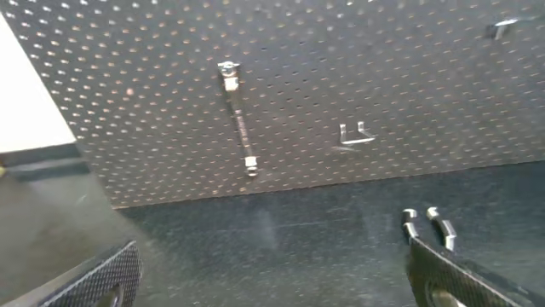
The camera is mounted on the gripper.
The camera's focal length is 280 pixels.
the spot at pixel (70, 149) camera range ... 67.2 cm.
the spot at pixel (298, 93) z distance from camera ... 40.8 cm.
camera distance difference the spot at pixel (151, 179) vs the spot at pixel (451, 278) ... 42.4 cm.
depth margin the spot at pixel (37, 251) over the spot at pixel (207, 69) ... 8.9 cm.
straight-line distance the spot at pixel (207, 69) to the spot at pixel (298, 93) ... 13.5 cm.
